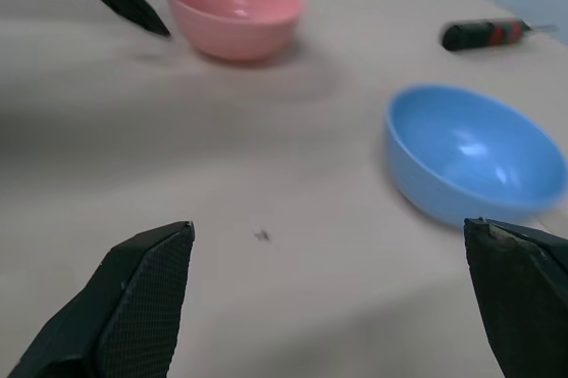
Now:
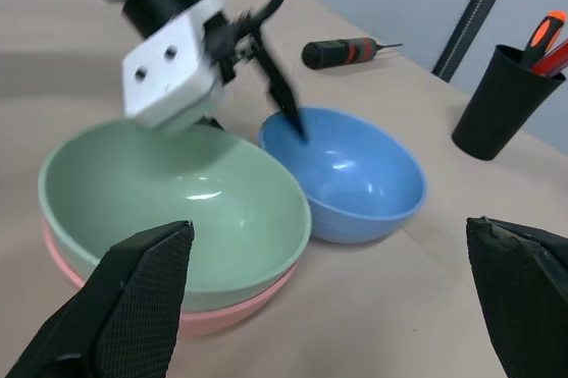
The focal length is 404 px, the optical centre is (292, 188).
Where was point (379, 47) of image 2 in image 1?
[528, 28]
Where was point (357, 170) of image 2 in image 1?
[487, 155]
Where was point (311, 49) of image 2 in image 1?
[451, 29]
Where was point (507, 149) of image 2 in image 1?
out of view
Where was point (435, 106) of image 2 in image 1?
out of view
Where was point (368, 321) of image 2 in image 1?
hidden
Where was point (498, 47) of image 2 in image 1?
out of view
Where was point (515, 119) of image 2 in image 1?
out of view
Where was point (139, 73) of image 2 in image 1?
moved
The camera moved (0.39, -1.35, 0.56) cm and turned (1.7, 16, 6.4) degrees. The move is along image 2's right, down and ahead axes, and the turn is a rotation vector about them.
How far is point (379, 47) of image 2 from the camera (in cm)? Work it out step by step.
In image 1: (528, 28)
Lens distortion: small
With the camera's turn undone = (528, 28) rotated by (-1.7, -16, -6.4) degrees = (378, 41)
Disparity in y = 41 − 47 = -6 px, too small to triangulate
Estimated depth ≈ 67.4 cm
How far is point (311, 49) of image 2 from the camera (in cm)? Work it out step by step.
In image 1: (451, 29)
Lens distortion: small
With the camera's turn undone = (451, 29) rotated by (-1.7, -16, -6.4) degrees = (314, 42)
Disparity in y = 42 − 49 = -7 px, too small to triangulate
Estimated depth ≈ 53.8 cm
